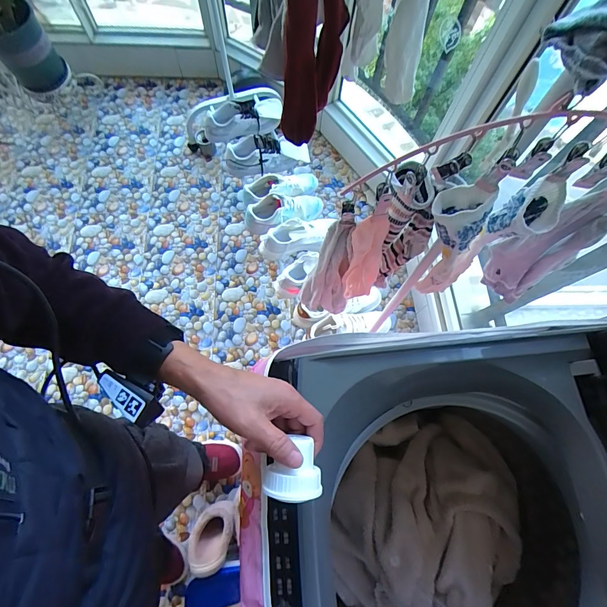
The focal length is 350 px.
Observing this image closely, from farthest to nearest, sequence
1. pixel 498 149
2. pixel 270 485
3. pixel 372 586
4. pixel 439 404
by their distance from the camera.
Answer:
1. pixel 372 586
2. pixel 439 404
3. pixel 498 149
4. pixel 270 485

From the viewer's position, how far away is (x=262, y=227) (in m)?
1.19

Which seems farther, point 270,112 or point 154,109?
point 154,109

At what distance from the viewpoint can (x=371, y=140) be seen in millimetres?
1545

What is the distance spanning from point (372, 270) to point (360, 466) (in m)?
0.43

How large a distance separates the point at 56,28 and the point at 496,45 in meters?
1.99

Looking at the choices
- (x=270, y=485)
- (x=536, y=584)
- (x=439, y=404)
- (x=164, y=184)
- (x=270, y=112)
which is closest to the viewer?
(x=270, y=485)

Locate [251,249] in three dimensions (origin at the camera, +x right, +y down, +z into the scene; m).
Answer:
(-0.215, -0.222, 1.436)

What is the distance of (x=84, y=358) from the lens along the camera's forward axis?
375 millimetres

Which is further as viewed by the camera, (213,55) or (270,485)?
(213,55)

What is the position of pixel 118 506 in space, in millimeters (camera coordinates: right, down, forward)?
(-199, 219, 375)

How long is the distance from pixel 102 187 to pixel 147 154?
0.834 ft

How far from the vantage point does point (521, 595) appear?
0.61 metres

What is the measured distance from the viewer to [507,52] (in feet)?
2.57

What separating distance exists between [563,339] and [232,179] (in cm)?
139.9

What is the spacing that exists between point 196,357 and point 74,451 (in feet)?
0.46

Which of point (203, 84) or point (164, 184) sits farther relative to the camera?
point (203, 84)

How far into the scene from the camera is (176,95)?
169.9cm

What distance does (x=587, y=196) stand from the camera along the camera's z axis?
1.405 feet

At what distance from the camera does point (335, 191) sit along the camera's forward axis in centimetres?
151.9

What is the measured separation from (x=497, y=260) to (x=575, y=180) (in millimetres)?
219

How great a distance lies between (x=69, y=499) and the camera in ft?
0.99

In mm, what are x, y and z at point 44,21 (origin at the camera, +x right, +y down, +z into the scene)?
(-1248, -1363, 1679)
